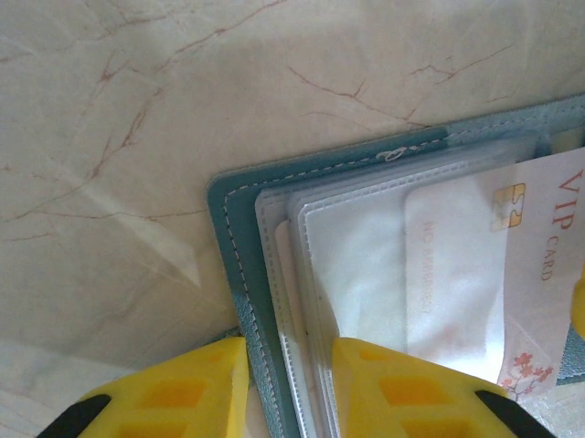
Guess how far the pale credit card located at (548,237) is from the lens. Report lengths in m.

It's about 0.10 m away.

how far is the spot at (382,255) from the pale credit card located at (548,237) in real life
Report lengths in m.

I get 0.05 m.

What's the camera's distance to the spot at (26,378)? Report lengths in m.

Depth: 0.08 m.

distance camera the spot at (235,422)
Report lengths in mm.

75 mm from the camera.

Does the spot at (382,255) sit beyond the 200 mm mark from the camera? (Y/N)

N.

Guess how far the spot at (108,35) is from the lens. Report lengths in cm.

Its depth is about 6 cm.

